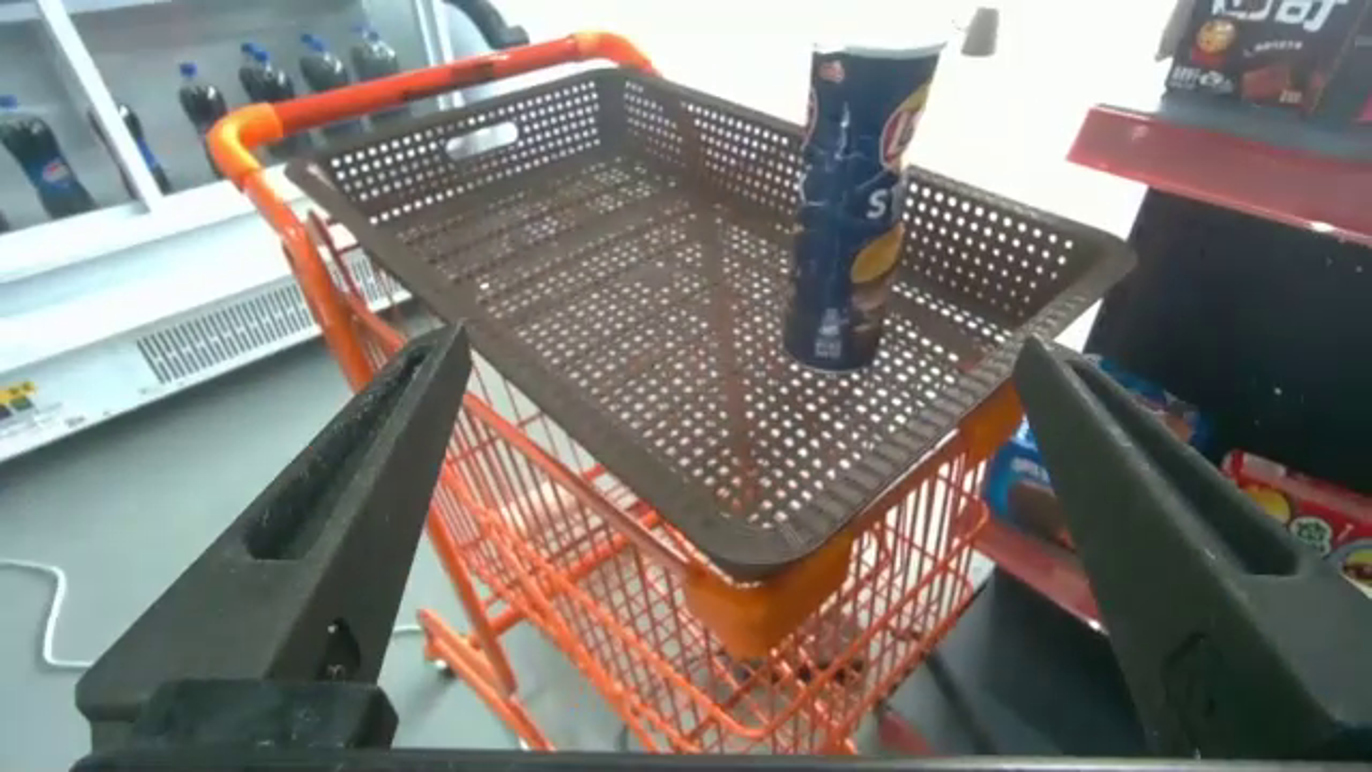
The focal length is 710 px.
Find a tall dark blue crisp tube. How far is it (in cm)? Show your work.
Pixel: (865, 215)
Opposite edges: (802, 192), (901, 211)
Size in the image = √((901 − 802)² + (211 − 192)²) = 101 px
Real size ≈ 5.4 cm
Distance from the camera = focal length × real size / size in the image = 710 × 5.4 / 101 = 38.0 cm
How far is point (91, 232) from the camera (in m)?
1.372
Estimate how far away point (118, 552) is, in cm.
134.7
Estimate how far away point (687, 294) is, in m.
0.535
